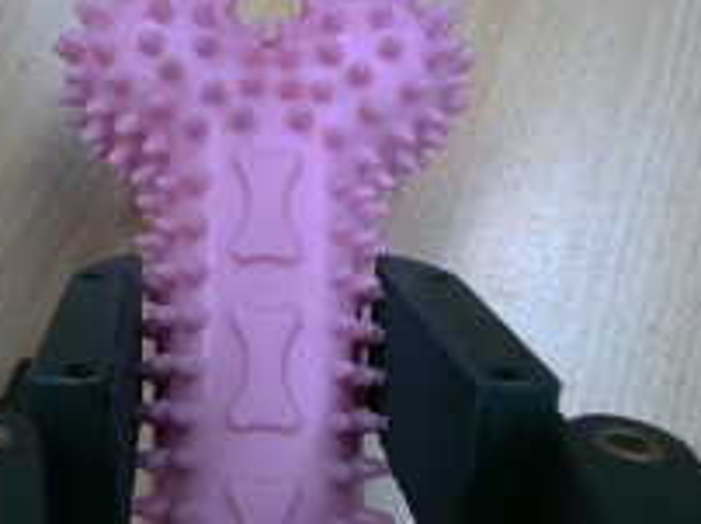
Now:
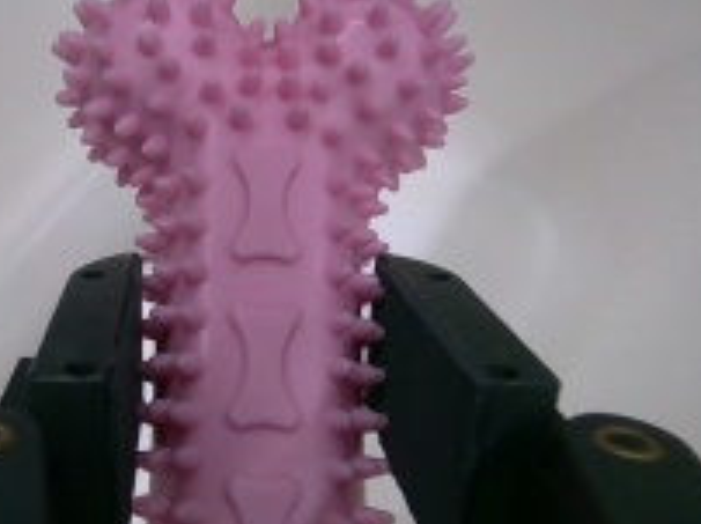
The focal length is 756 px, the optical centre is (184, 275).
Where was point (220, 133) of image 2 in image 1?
moved
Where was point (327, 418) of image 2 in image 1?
moved
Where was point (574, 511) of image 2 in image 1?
on the gripper
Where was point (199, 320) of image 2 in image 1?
moved
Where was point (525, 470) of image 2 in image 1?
on the gripper
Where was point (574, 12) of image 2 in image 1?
out of view
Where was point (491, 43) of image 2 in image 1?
out of view
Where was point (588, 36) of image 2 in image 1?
out of view
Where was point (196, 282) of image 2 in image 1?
moved
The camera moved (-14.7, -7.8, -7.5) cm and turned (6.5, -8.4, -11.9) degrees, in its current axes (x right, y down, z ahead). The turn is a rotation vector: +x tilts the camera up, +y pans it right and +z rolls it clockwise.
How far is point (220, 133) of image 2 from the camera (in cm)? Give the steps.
Match in image 1: it moved, so can't triangulate
Depth ≈ 8.8 cm
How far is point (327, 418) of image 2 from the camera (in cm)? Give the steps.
Match in image 1: it moved, so can't triangulate
Depth ≈ 8.1 cm
